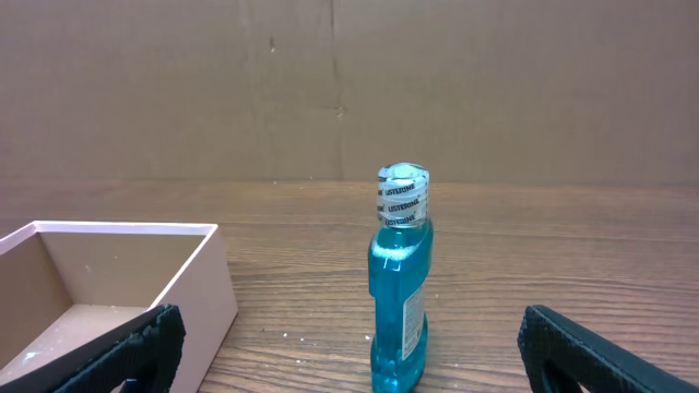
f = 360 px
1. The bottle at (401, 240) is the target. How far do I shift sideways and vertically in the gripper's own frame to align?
3.2cm to the right, 4.1cm down
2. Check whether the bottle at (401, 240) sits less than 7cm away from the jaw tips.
nope
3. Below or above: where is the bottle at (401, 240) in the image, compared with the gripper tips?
above
